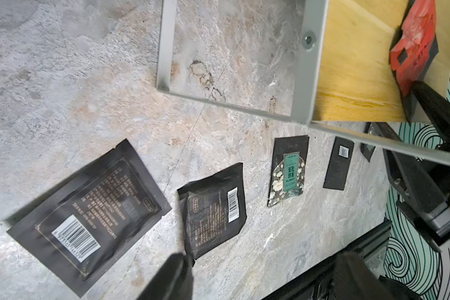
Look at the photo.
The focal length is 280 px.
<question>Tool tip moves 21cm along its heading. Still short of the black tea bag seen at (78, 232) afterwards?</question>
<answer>no</answer>
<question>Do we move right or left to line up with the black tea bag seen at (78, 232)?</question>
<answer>To reach the black tea bag seen at (78, 232), the hand has to go left.</answer>
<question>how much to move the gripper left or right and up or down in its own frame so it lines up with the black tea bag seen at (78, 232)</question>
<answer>To line the gripper up with the black tea bag seen at (78, 232) in its own frame, it should move 14.1cm to the left and 8.6cm down.</answer>
